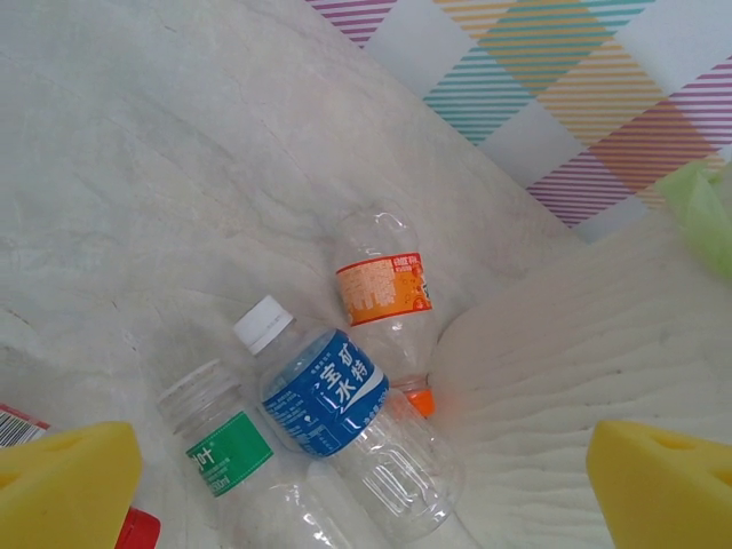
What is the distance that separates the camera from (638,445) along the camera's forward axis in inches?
3.06

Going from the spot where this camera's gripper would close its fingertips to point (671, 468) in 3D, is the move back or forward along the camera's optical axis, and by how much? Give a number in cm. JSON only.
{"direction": "back", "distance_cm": 2.3}

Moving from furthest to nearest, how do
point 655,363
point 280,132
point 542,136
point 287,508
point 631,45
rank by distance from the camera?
point 542,136 → point 631,45 → point 280,132 → point 287,508 → point 655,363

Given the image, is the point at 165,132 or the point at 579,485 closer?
the point at 579,485

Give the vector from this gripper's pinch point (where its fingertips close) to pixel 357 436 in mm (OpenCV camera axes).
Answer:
(-2, 51, 147)

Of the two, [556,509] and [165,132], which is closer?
[556,509]

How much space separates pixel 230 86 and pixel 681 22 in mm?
394

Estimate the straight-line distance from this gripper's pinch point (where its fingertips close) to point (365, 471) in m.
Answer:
0.164

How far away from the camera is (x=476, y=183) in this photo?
0.498 m

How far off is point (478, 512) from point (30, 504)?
11.64 inches

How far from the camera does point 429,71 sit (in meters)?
0.489

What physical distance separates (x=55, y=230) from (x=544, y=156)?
49.2 cm

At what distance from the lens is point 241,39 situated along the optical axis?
0.383 metres

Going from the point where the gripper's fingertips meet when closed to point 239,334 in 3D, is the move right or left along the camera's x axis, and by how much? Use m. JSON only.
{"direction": "left", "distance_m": 0.068}

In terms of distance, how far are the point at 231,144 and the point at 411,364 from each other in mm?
208

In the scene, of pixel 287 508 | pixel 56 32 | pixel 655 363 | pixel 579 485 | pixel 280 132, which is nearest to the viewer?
pixel 655 363

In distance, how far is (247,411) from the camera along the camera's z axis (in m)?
0.229

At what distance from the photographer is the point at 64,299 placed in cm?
23.9

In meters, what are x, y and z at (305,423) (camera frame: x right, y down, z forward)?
(-0.028, 0.078, 0.238)

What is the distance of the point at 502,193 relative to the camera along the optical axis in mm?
519

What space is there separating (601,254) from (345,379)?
0.166 meters

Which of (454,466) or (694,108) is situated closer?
(454,466)

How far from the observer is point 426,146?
0.471 metres

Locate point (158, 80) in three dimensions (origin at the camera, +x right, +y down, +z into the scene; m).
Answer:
(-0.145, -0.141, 0.322)

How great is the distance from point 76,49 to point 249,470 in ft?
0.956

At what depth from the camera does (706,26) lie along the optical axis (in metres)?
0.389

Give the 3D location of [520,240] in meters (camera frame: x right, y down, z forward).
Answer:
(0.182, -0.040, 0.504)
